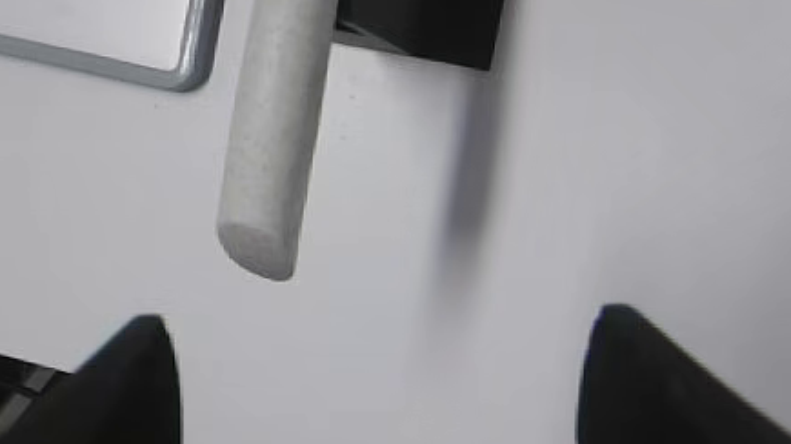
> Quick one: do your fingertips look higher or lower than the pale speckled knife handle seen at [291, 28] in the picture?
Lower.
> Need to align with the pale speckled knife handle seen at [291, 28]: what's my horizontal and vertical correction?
Left by 0.7 inches; up by 0.9 inches.
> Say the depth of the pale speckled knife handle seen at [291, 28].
About 8.2 inches.
